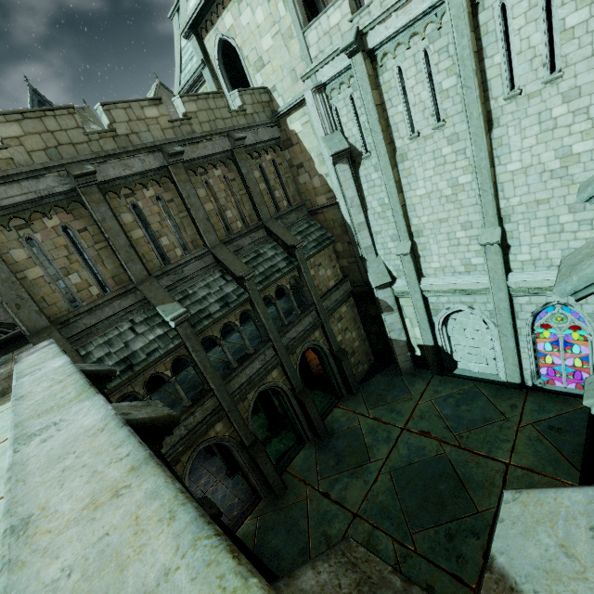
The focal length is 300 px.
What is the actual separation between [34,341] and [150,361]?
10.2 feet

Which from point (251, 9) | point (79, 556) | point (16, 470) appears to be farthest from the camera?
point (251, 9)

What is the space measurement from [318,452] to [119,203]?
532 inches

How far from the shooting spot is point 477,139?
10016mm

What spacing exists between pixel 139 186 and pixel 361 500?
47.6ft

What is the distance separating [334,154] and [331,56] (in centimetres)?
358

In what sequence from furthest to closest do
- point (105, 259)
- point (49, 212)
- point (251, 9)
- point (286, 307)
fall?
point (286, 307), point (251, 9), point (105, 259), point (49, 212)

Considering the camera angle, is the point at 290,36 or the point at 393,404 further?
the point at 393,404

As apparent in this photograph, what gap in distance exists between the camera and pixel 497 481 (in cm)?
1038

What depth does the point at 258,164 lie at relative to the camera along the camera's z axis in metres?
14.4

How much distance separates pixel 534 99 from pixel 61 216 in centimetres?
1504

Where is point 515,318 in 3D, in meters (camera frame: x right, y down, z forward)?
(8.88, 0.89, 12.07)

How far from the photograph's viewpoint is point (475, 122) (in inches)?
387

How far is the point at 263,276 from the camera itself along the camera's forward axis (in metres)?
13.1

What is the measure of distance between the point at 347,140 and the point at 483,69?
5.41 m

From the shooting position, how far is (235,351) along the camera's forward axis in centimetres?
1584

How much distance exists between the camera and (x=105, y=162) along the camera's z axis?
32.4 ft

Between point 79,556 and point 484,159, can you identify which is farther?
point 484,159

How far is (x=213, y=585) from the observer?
1.09 m

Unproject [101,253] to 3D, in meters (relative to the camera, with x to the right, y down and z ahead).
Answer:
(-6.57, -1.45, 9.98)

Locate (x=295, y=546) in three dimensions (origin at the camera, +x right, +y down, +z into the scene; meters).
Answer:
(-0.05, 9.18, 10.95)

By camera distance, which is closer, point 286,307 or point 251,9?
point 251,9

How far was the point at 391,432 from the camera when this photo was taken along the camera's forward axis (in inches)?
541
